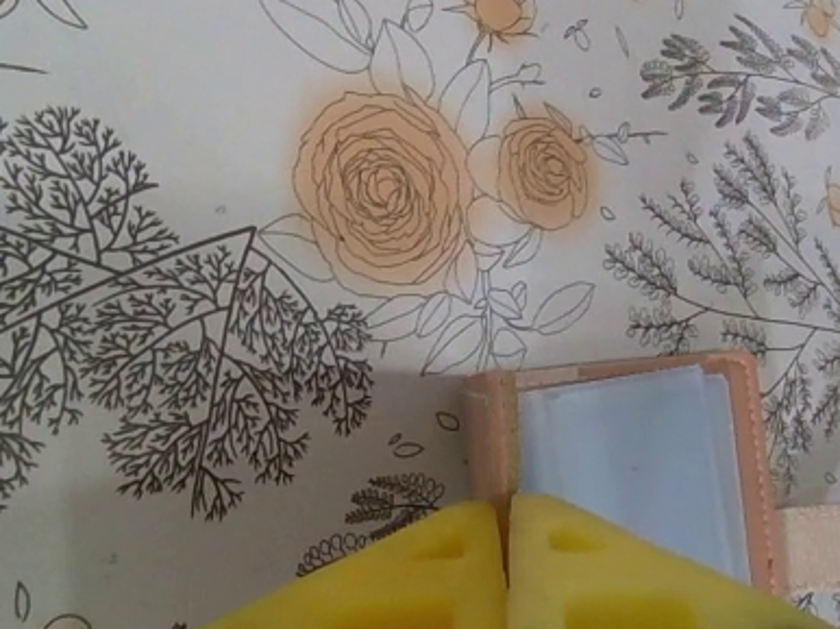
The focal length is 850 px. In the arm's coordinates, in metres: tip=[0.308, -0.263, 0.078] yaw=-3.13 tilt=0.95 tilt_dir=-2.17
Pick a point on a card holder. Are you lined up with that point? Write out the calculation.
Card holder: at (647, 440)
Spot straight below the gripper: (276, 523)
Error right in the picture: about 0.078 m
Error up in the picture: about 0.014 m
Picture right, in the arm's axes = (cos(yaw), sin(yaw)) = (cos(-3.13), sin(-3.13)) = (-1.000, -0.012)
Picture up, in the arm's axes = (-sin(yaw), cos(yaw)) = (0.012, -1.000)
Move = error right * picture right + error up * picture up = 0.078 * (-1.000, -0.012) + 0.014 * (0.012, -1.000) = (-0.078, -0.015) m
Target = tip + move = (0.308, -0.263) + (-0.078, -0.015) = (0.230, -0.278) m
Length of the move = sqrt((-0.078)^2 + (-0.015)^2) = 0.079 m
Lined up (within 0.02 m)? 0.079 >= 0.02, so no
